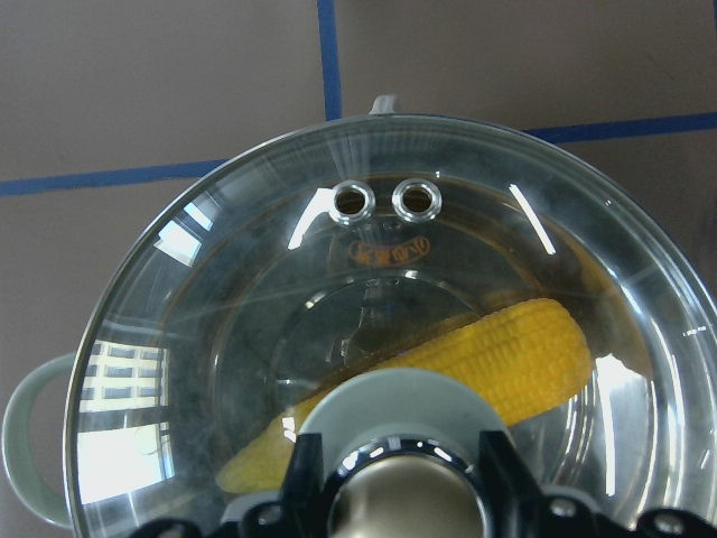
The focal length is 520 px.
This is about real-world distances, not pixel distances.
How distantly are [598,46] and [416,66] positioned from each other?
0.110 m

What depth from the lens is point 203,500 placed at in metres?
0.230

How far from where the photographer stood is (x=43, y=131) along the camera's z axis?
32.5 centimetres

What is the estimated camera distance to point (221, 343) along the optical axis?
253 mm

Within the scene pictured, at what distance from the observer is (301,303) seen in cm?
27.7

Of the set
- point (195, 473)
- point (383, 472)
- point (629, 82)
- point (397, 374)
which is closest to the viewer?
point (383, 472)

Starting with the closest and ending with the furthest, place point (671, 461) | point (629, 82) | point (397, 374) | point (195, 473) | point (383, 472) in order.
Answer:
1. point (383, 472)
2. point (397, 374)
3. point (671, 461)
4. point (195, 473)
5. point (629, 82)

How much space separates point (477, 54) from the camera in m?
0.313

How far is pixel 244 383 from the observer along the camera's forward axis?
26.2cm

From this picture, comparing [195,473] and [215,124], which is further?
[215,124]

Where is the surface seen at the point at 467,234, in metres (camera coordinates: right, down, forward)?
(0.051, -0.015, 0.259)

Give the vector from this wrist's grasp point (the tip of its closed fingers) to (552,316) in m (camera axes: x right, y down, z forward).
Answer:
(0.071, -0.038, 0.067)

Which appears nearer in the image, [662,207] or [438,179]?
[438,179]

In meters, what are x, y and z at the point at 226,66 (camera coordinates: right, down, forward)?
(-0.086, -0.123, 0.320)

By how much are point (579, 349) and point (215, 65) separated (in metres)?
0.263

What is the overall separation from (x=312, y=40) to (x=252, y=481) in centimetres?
25.1

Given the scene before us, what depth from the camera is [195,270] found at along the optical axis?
0.229 meters

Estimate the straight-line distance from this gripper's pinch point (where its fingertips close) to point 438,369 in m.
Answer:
0.072

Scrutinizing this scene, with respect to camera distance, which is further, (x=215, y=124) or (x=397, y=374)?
(x=215, y=124)

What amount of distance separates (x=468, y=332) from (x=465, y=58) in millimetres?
174

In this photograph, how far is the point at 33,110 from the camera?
0.326 metres

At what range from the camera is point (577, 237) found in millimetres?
227

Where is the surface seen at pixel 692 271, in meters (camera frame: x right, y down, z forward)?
(0.123, 0.002, 0.194)

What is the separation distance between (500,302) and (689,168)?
14.9 centimetres

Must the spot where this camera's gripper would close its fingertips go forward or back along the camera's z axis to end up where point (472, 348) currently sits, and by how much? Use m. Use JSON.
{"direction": "forward", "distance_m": 0.070}

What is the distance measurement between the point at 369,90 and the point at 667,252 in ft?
0.631

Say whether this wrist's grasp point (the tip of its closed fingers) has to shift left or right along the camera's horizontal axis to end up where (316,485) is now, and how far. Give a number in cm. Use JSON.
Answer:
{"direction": "left", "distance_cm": 2.3}
